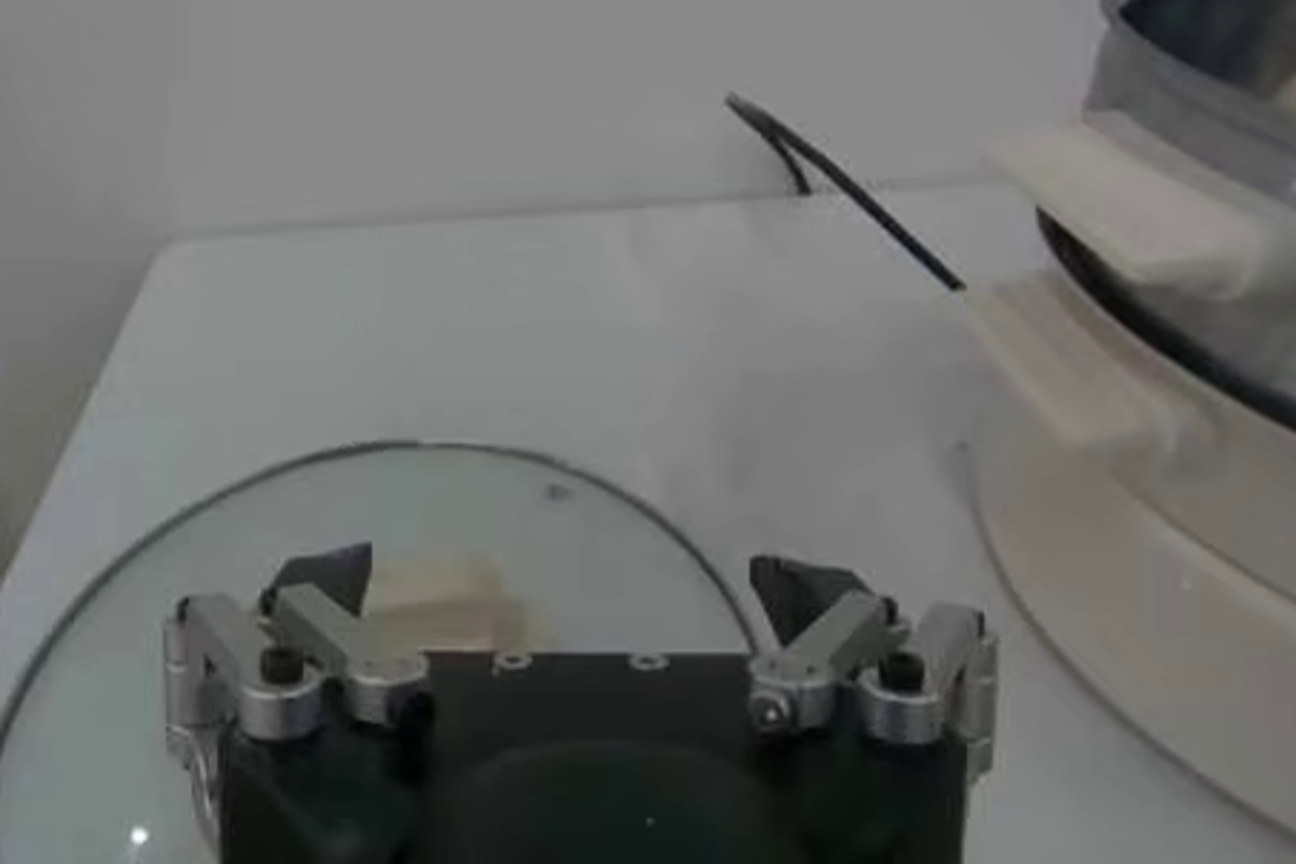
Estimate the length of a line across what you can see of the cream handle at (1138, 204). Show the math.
Physical span ≈ 8.2 cm
Edges: (1017, 138), (1288, 287)
Apparent span = √((1288 - 1017)² + (287 - 138)²) = 309 px
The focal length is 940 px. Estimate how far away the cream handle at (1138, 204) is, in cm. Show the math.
Distance from the camera = focal length · physical span / apparent span = 940 · 8.2 / 309 = 24.9 cm
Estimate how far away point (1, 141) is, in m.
0.593
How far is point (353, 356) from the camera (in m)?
0.526
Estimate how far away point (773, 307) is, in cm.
55.6
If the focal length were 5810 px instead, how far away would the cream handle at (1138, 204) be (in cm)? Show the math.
Distance from the camera = focal length · physical span / apparent span = 5810 · 8.2 / 309 = 154.2 cm
